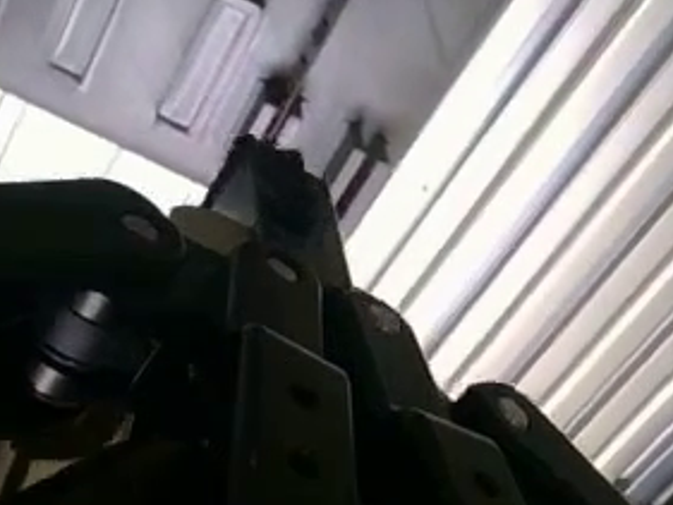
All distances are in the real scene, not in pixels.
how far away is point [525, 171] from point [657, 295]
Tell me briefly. Roughly 8.0 cm.
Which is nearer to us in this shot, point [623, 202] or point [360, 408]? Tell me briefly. Looks like point [360, 408].
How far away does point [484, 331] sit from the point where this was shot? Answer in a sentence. The depth is 40.5 cm.
